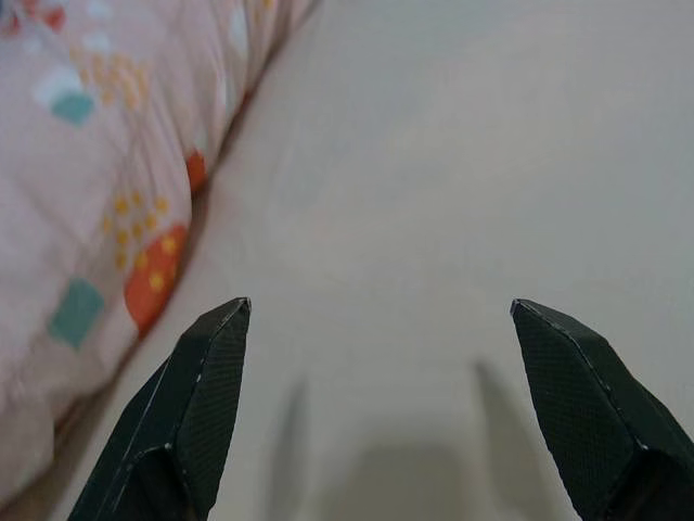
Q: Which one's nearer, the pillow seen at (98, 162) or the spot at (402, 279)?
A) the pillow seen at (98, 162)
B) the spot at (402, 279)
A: B
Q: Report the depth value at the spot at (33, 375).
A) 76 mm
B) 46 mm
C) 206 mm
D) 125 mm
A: C
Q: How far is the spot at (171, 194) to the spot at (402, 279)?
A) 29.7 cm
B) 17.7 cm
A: B
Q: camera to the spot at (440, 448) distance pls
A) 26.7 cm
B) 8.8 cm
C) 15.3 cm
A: C
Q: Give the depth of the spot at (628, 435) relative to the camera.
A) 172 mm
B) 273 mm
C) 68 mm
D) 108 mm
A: C
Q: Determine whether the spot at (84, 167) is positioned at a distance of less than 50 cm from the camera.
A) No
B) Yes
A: B
